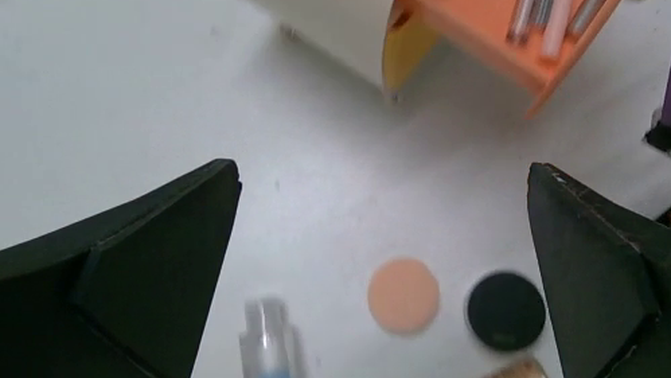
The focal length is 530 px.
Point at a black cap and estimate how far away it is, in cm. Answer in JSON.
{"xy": [506, 311], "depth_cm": 41.6}
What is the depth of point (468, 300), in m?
0.420
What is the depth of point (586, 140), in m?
0.502
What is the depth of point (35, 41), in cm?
52.8
